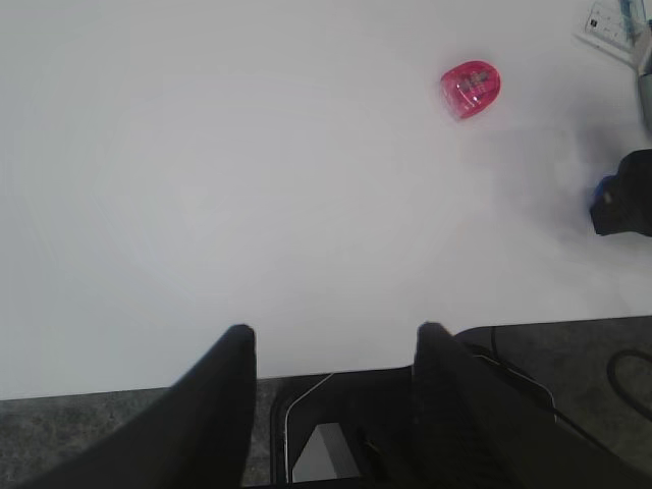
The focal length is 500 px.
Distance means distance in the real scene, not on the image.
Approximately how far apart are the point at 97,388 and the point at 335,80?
26.6 centimetres

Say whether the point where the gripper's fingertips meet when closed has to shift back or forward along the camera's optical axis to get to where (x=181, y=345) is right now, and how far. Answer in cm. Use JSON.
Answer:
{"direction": "forward", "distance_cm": 21.0}

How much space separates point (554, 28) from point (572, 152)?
10.3 centimetres

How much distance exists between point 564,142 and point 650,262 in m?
0.11

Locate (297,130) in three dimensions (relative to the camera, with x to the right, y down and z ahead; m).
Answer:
(-0.021, -0.070, 0.363)

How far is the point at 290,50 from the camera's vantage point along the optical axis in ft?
1.22

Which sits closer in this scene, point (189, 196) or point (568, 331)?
point (189, 196)

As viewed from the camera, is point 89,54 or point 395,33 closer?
point 89,54

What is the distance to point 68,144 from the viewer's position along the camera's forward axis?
0.34 metres

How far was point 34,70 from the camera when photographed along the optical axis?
1.131ft

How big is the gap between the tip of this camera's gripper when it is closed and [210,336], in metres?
0.23

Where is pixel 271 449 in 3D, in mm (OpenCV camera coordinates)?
(-91, 367, 833)

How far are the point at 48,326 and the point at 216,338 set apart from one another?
0.10 meters

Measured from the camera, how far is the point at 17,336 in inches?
12.53

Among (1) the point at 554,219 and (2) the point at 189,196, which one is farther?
(1) the point at 554,219

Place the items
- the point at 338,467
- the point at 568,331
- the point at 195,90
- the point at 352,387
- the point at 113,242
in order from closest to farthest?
the point at 113,242 < the point at 195,90 < the point at 338,467 < the point at 352,387 < the point at 568,331

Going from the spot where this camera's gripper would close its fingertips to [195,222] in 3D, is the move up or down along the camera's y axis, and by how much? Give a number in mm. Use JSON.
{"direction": "up", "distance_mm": 35}

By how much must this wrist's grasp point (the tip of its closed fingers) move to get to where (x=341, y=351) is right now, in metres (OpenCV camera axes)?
(0.008, 0.054, 0.224)

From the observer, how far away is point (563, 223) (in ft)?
1.25

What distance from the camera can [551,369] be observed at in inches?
43.24

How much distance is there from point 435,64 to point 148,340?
288 mm

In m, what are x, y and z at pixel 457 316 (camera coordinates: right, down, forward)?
(0.094, 0.063, 0.359)

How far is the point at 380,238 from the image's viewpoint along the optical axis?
36.0 centimetres

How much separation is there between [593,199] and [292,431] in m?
0.61

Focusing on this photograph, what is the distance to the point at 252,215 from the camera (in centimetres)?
34.9

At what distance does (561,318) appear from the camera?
14.57 inches

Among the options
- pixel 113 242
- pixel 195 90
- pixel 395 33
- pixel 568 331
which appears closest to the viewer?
pixel 113 242
